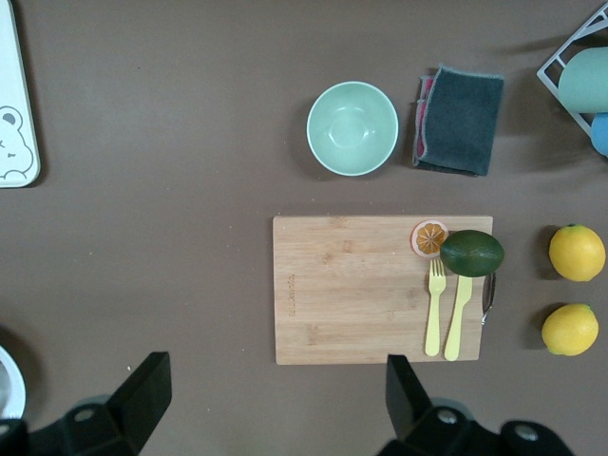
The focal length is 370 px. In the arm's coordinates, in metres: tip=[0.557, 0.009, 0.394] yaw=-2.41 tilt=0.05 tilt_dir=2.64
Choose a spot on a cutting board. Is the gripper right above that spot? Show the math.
Cutting board: at (351, 279)
Spot straight below the gripper: (291, 226)
Error right in the image ≈ 0.089 m
Error up in the image ≈ -0.083 m
Image right, in the arm's axes = (cos(yaw), sin(yaw)) = (cos(-2.41), sin(-2.41)) = (-0.744, -0.668)
Image up, in the arm's axes = (-sin(yaw), cos(yaw)) = (0.668, -0.744)
Move = error right × image right + error up × image up = 0.089 × (-0.744, -0.668) + (-0.083) × (0.668, -0.744) = (-0.122, 0.002) m
Target = tip + move = (0.557, 0.009) + (-0.122, 0.002) = (0.435, 0.011) m
Distance to move = √((-0.122)² + 0.002²) = 0.122 m
Lined up (within 0.02 m)? 0.122 ≥ 0.02, so no
